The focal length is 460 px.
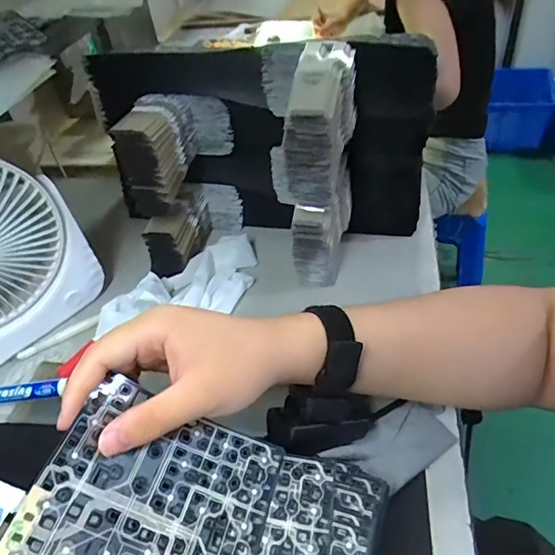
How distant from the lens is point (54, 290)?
1.534 feet

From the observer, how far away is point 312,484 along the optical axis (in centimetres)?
27.3

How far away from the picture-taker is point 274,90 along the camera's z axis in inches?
17.19

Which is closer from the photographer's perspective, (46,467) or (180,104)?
(46,467)

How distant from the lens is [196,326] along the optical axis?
0.903 ft

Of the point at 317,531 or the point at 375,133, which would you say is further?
the point at 375,133

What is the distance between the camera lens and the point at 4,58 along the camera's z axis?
32.7 cm

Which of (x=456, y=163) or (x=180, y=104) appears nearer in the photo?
(x=180, y=104)

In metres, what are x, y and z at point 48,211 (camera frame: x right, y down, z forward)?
(-0.214, -0.062, 0.429)

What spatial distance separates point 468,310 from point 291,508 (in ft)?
0.599

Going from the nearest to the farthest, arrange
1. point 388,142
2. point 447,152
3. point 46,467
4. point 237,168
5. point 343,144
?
point 46,467
point 343,144
point 388,142
point 237,168
point 447,152

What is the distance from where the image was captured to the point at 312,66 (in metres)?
0.386

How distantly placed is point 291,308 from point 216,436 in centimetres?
22.8

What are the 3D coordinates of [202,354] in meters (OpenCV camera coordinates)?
(-0.044, 0.045, 0.270)

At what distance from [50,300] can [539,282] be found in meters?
2.134

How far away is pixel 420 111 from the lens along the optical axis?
1.380 ft

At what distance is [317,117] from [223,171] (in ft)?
0.624

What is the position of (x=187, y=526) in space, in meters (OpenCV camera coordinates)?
(-0.049, 0.135, 0.249)

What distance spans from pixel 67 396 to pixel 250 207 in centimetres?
34.4

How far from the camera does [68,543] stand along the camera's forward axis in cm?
22.6

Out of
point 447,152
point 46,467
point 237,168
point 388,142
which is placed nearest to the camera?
point 46,467

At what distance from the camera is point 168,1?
1241 millimetres

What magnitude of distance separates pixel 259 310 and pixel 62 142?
0.546 metres
